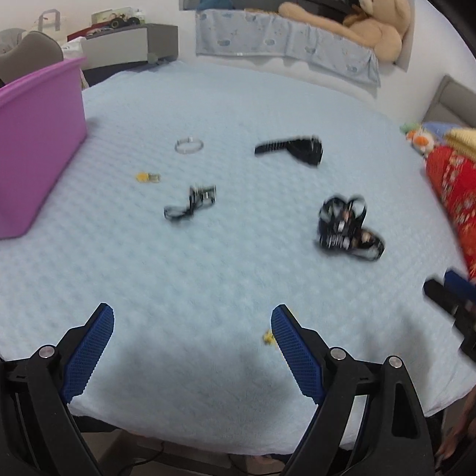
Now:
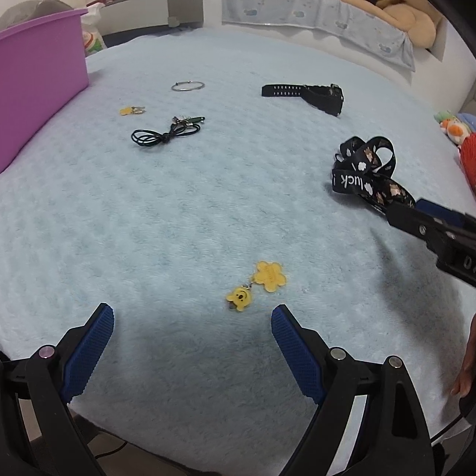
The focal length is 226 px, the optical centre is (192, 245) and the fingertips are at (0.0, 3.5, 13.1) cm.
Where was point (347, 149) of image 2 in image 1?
[329, 207]
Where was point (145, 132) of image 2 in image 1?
[175, 210]
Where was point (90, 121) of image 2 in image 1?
[109, 188]
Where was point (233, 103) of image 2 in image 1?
[233, 166]
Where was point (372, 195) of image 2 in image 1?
[348, 247]
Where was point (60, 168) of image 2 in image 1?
[97, 240]
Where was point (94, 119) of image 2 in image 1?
[112, 185]
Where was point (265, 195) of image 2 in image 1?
[275, 261]
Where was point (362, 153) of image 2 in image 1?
[340, 216]
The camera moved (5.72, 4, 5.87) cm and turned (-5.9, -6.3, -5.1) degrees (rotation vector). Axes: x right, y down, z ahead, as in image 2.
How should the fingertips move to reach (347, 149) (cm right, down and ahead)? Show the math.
Same point in image 1: (329, 207)
Lens distortion: too large to triangulate
Depth by eye ~ 18.1 cm
Right of the camera ~ 16.2 cm
Down from the camera ~ -10.2 cm
Offset = (right, down, depth) - fingertips = (16.2, -10.2, 18.1) - (0.0, 3.5, 13.1) = (16.2, -13.7, 5.0) cm
Is that point where the fingertips would close? no
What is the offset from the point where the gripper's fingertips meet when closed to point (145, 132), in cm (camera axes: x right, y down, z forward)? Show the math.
Same point in image 1: (175, 210)
Lens distortion: too large to triangulate
Depth by eye ~ 21.5 cm
Right of the camera ~ -5.0 cm
Down from the camera ~ -12.1 cm
Offset = (right, down, depth) - fingertips = (-5.0, -12.1, 21.5) - (0.0, 3.5, 13.1) = (-5.0, -15.6, 8.4) cm
Is that point where the fingertips would close? no
